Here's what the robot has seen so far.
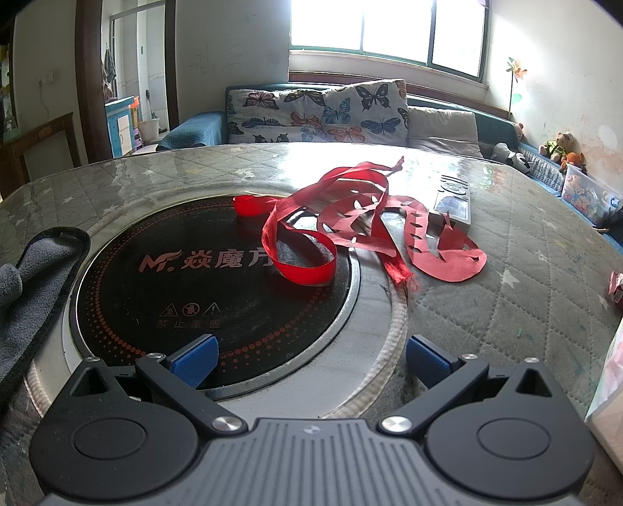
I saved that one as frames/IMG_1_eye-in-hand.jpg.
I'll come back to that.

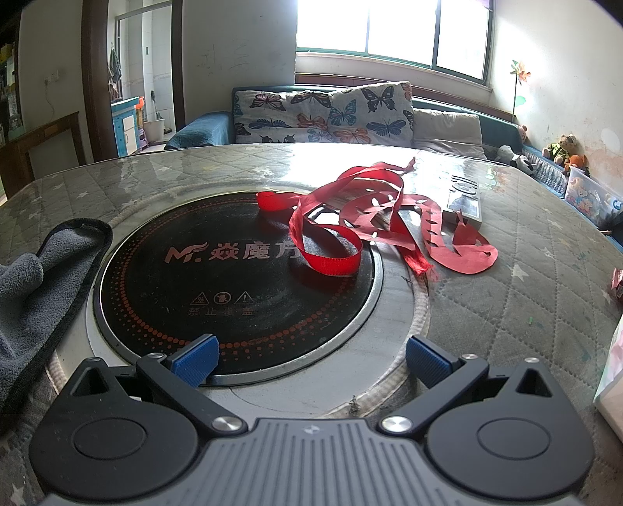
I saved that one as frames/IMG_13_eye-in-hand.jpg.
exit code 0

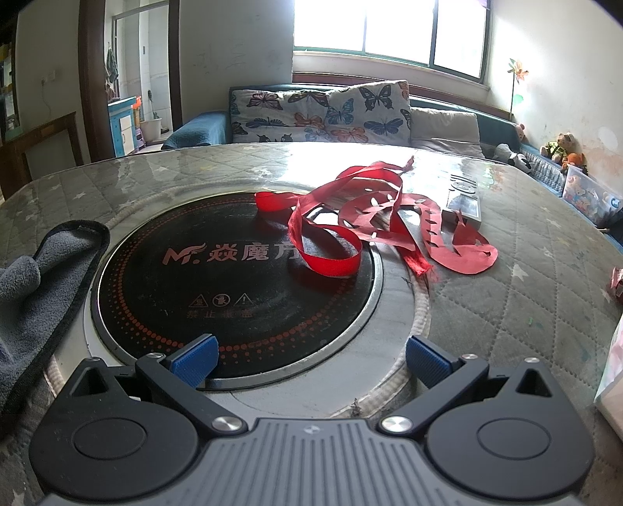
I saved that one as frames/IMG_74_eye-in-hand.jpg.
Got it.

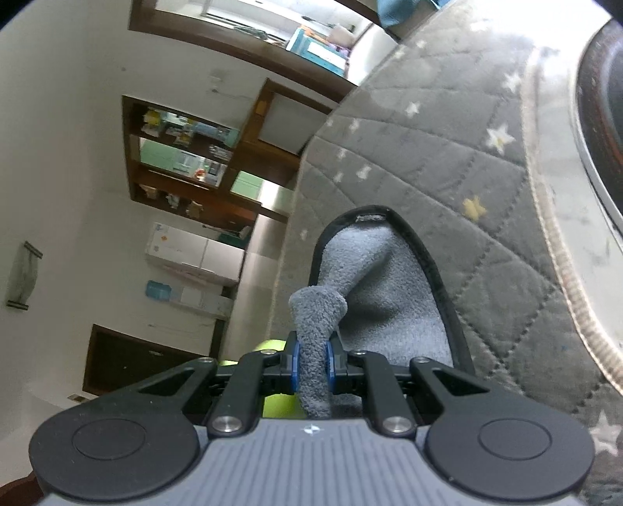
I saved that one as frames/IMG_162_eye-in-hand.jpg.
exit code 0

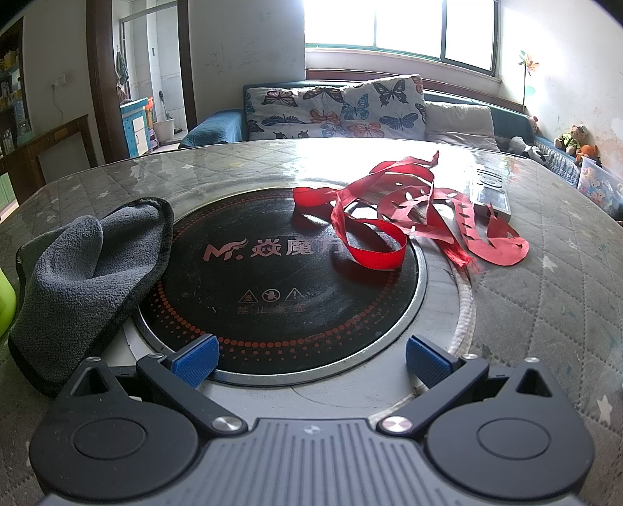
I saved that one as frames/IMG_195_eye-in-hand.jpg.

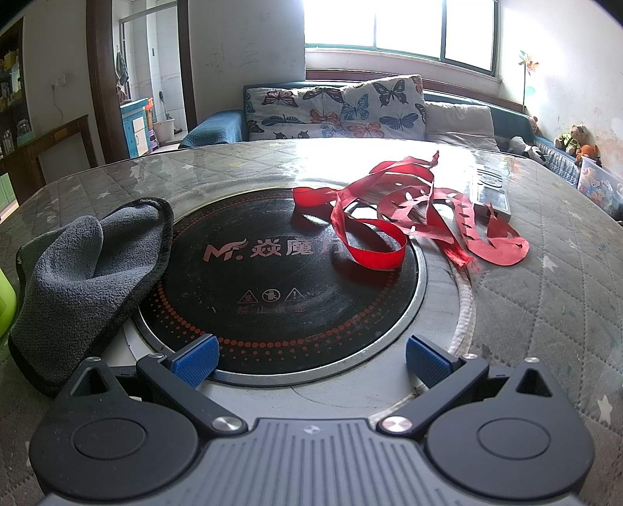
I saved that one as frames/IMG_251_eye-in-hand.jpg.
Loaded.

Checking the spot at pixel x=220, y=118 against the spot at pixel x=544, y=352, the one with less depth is the spot at pixel x=544, y=352.
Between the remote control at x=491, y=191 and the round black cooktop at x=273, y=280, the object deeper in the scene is the remote control.
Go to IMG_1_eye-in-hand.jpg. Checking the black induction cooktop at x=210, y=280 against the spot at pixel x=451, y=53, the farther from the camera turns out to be the spot at pixel x=451, y=53.
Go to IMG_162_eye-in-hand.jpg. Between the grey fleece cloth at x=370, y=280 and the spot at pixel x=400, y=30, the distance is 4 feet.
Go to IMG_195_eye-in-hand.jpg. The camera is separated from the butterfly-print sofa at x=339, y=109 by 5 feet.
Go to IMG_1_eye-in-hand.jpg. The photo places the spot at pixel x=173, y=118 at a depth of 5 feet.
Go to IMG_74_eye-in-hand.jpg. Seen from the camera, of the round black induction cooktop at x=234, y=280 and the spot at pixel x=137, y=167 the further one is the spot at pixel x=137, y=167.
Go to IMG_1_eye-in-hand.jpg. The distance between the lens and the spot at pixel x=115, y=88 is 8 feet.
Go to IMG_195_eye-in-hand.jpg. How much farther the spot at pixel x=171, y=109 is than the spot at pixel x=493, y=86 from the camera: 4 feet.
